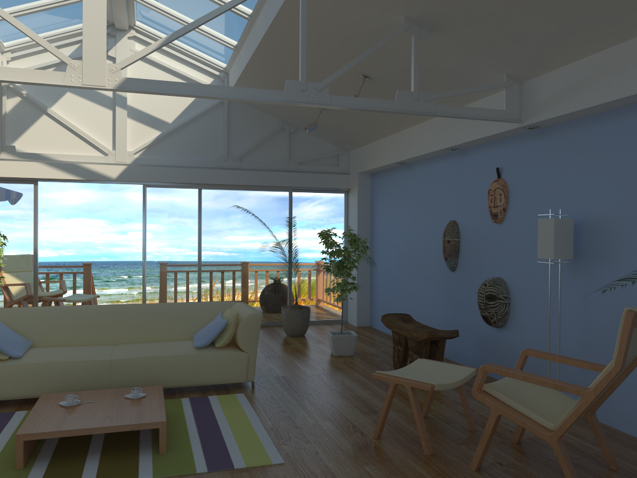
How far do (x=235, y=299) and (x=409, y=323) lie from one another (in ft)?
9.98

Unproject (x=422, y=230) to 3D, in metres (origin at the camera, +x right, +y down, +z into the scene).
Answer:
(1.22, -0.10, 6.44)

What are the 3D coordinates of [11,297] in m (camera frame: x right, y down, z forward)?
(-3.87, 0.73, 6.96)

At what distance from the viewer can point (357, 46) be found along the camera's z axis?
16.0 ft

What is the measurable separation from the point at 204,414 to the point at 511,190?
318 cm

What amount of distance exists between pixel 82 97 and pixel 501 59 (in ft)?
17.6

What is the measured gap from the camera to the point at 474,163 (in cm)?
543

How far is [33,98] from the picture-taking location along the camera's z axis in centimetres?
693

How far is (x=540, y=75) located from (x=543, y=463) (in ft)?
9.14

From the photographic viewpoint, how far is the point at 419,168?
257 inches

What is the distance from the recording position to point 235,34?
6398mm

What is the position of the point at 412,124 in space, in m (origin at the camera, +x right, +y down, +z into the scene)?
(1.05, -1.29, 6.20)

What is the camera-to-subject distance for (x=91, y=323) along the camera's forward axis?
16.1 ft

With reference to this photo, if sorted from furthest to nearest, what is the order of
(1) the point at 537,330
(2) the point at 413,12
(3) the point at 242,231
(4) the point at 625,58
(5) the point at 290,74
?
(3) the point at 242,231, (5) the point at 290,74, (1) the point at 537,330, (2) the point at 413,12, (4) the point at 625,58

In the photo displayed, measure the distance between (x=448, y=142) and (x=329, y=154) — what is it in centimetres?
285

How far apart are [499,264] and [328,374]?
188cm

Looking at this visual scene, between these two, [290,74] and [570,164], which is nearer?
[570,164]

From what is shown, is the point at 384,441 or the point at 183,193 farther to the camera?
the point at 183,193

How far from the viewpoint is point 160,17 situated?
6.74 m

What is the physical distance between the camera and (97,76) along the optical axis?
11.4 feet

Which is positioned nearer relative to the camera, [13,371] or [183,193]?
[13,371]

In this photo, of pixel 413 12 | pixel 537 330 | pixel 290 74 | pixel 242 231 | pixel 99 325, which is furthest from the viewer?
pixel 242 231

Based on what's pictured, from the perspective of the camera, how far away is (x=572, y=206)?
4.18 m
